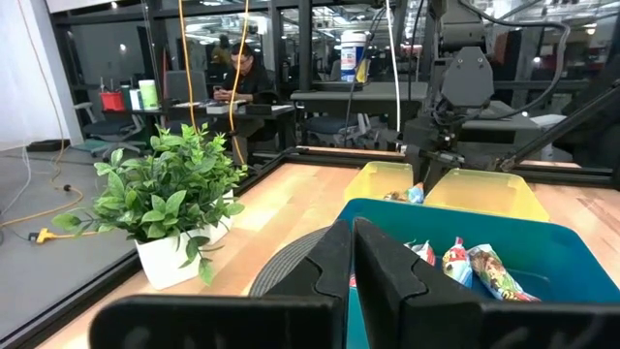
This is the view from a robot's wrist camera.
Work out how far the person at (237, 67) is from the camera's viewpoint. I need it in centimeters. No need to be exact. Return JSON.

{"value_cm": 220}

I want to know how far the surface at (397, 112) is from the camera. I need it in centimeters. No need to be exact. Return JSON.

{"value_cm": 95}

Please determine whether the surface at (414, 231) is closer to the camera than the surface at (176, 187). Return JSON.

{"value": false}

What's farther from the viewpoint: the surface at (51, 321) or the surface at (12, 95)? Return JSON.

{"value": "surface at (12, 95)"}

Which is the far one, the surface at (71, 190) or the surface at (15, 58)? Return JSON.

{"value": "surface at (15, 58)"}

